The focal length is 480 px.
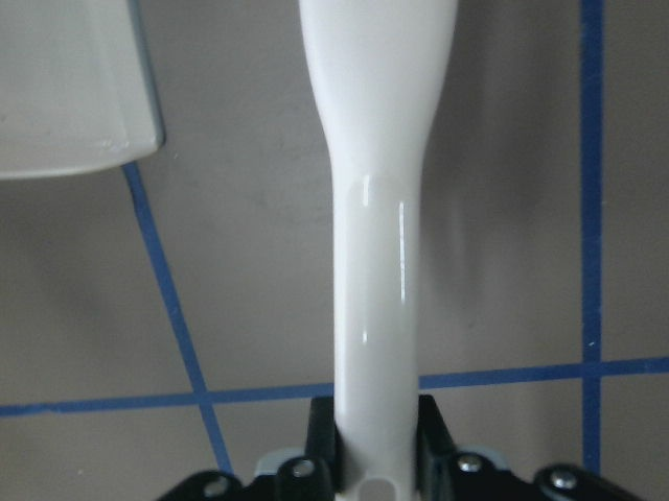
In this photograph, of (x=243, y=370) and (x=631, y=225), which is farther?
(x=243, y=370)

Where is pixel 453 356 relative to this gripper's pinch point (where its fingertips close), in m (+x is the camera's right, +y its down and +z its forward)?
(0.055, 0.004, 0.124)

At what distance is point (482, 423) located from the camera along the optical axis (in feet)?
0.97

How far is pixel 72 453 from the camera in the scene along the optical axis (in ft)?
1.17

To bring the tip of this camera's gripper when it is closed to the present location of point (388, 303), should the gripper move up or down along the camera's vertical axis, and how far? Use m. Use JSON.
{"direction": "up", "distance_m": 0.044}

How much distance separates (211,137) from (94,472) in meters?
0.27

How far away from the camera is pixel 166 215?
280mm

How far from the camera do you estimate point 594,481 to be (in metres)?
0.10

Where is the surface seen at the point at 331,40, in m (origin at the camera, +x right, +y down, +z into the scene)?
(-0.002, -0.057, 0.132)

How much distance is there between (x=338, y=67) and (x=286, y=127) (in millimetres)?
123

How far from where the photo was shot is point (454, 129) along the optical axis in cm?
24.0

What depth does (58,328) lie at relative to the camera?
319 millimetres

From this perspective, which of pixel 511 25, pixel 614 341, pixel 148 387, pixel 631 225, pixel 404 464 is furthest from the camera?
pixel 148 387

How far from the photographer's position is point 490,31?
0.22 meters

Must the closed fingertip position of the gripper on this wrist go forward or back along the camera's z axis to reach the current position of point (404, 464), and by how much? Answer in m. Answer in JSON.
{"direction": "back", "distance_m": 0.020}

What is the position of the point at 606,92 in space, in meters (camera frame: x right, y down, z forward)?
(0.124, -0.072, 0.224)

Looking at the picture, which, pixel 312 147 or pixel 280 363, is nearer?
pixel 312 147

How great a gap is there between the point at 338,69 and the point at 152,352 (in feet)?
0.81

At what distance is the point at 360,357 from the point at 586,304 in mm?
179

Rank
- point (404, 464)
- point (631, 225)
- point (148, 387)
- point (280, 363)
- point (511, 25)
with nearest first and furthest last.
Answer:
point (404, 464) < point (511, 25) < point (631, 225) < point (280, 363) < point (148, 387)

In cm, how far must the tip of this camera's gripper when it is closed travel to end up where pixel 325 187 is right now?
13.8

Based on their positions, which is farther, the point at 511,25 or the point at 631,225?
the point at 631,225

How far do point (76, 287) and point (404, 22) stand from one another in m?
0.27

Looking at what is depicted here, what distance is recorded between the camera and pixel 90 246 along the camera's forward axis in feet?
0.96

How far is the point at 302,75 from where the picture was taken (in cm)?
24.2

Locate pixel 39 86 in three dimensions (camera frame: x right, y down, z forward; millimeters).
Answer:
(-165, -88, 263)

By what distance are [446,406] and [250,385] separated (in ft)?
0.41
